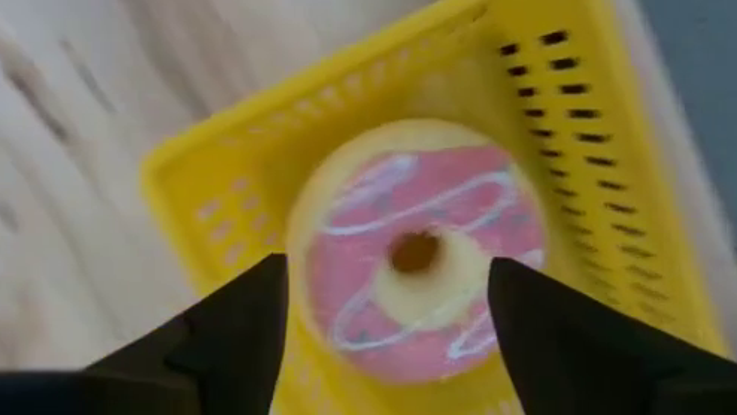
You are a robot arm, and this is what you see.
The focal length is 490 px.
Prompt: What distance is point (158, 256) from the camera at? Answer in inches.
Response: 7.0

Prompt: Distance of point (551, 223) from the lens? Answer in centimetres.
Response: 17.5

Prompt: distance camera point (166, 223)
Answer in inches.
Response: 4.4

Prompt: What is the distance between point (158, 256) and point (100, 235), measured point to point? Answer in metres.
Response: 0.023

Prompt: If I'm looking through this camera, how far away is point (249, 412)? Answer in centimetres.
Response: 7.8

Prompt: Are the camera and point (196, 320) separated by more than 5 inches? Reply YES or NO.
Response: NO.

